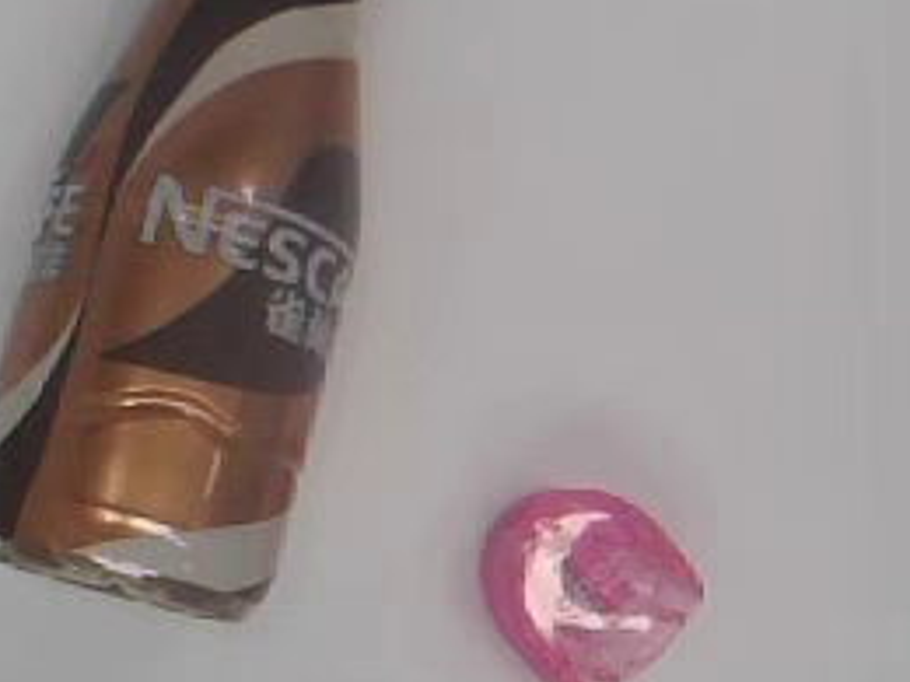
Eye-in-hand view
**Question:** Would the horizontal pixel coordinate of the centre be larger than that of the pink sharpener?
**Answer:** No

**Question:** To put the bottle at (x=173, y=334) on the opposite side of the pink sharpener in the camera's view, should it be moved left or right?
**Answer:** Right

